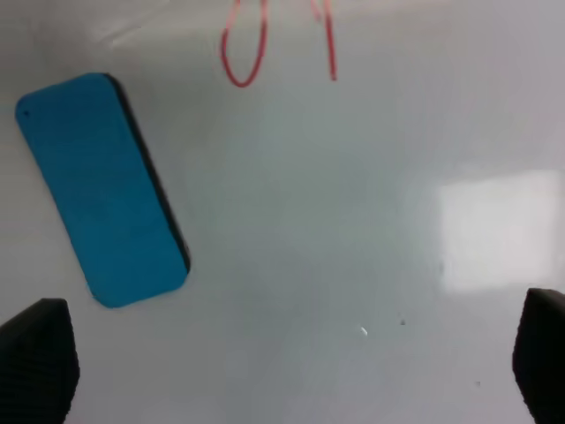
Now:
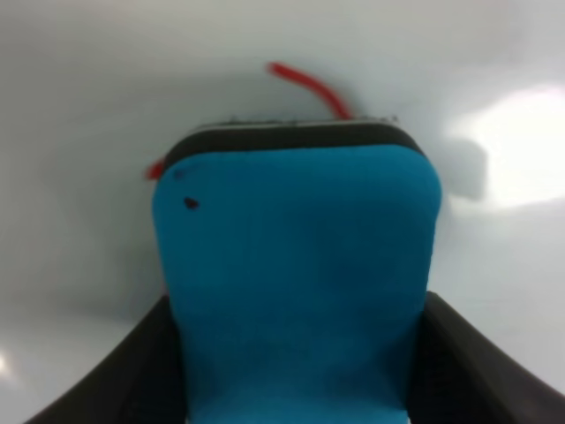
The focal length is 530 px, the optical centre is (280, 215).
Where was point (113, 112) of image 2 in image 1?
out of view
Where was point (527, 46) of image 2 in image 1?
out of view
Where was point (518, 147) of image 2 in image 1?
out of view
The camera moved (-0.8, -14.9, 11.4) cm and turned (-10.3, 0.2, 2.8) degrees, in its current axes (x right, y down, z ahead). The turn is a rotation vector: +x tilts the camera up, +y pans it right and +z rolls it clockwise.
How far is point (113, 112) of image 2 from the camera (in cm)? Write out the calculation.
Same point in image 1: out of view, so can't triangulate
Depth by eye ~ 11.1 cm
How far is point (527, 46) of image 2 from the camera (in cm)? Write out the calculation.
Same point in image 1: out of view, so can't triangulate
Depth by eye ~ 10.7 cm
